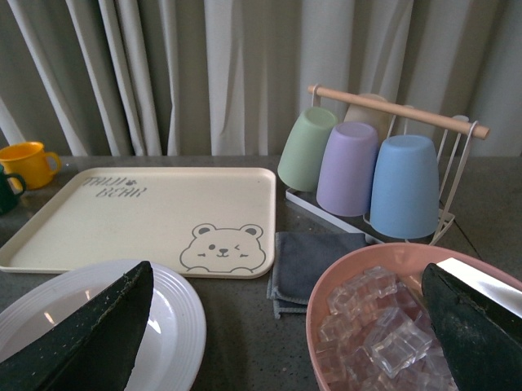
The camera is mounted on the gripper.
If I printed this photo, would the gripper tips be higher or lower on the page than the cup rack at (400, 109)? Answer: lower
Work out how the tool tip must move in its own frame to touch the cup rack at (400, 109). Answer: right by 6.8 in, then down by 1.6 in, then forward by 13.7 in
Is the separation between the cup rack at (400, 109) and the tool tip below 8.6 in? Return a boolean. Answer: false
